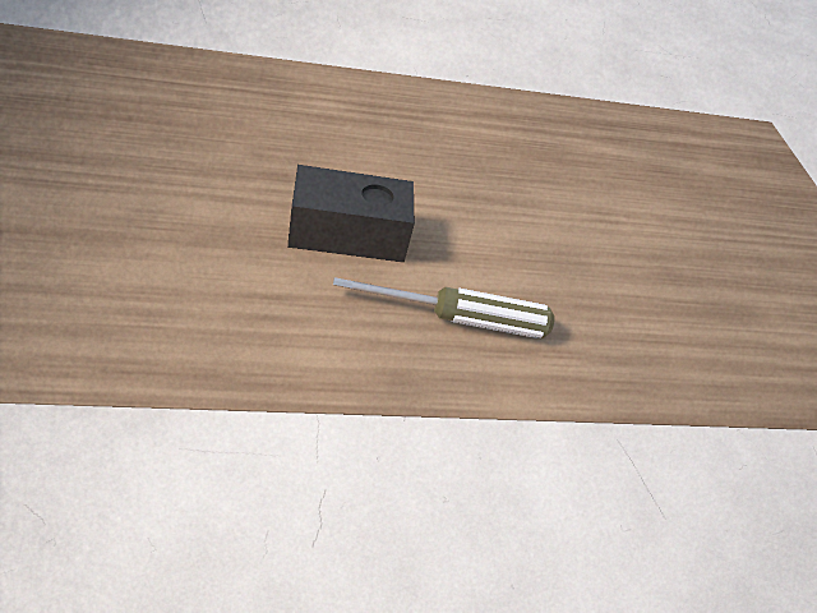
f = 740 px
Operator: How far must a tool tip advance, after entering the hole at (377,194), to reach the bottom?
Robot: 3 millimetres
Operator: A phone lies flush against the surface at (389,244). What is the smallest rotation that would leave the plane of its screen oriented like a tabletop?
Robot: 90 deg
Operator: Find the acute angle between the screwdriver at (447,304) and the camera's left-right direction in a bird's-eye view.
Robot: 5 deg
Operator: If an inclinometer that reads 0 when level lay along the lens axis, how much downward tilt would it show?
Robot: 46 deg
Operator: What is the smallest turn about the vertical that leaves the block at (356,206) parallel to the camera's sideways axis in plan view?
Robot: 1 deg
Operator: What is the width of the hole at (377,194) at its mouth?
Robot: 18 millimetres
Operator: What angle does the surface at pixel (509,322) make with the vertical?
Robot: 22 deg
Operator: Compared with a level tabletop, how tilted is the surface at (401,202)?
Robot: 0 deg
